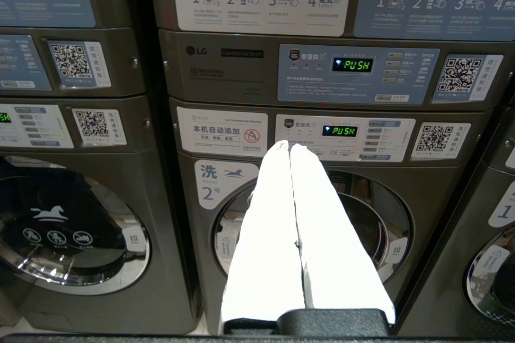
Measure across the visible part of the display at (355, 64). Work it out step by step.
Physical size ≈ 7.1 cm
Opposite edges: (332, 64), (372, 65)
Size in the image = √((372 - 332)² + (65 - 64)²) = 40 px
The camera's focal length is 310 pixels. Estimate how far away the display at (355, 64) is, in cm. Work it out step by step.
Distance from the camera = focal length · physical size / size in the image = 310 · 7.1 / 40 = 55.0 cm
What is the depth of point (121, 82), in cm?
62.3
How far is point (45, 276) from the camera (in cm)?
100.0
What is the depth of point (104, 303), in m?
1.075
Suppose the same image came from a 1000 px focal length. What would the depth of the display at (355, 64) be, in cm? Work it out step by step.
Distance from the camera = focal length · physical size / size in the image = 1000 · 7.1 / 40 = 177.5 cm
